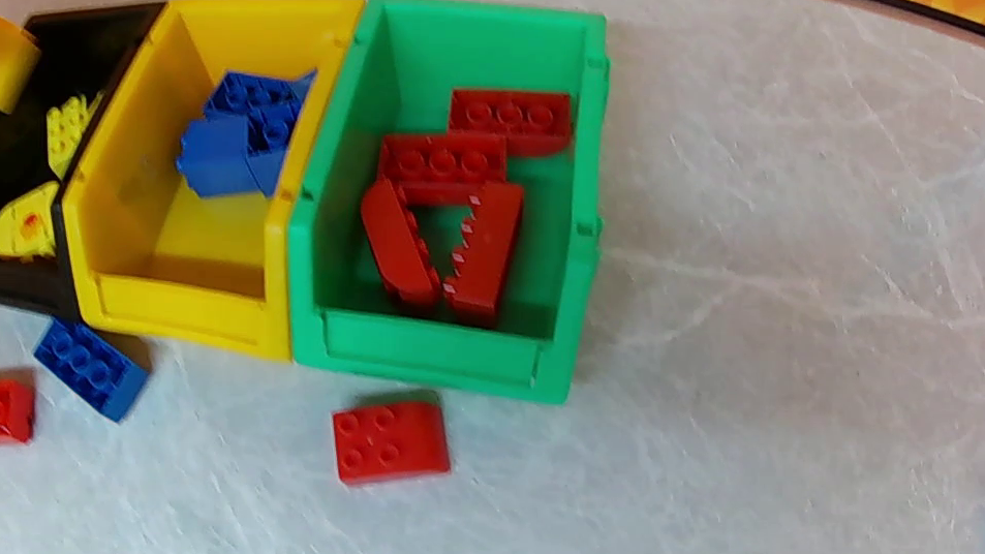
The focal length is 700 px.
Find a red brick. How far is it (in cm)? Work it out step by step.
Position in the image: (391, 442)
Edge pixels: (335, 448), (446, 433)
Span in the image = √((446 - 335)² + (448 - 433)²) = 112 px
Physical span ≈ 4.9 cm
Depth = focal length × physical span / span in the image = 700 × 4.9 / 112 = 30.6 cm
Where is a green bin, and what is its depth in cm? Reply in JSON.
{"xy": [442, 349], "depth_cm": 28.8}
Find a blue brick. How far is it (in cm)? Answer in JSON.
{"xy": [91, 369], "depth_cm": 31.3}
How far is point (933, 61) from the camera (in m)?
0.40
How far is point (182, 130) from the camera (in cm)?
37.2
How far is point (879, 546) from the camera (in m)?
0.27
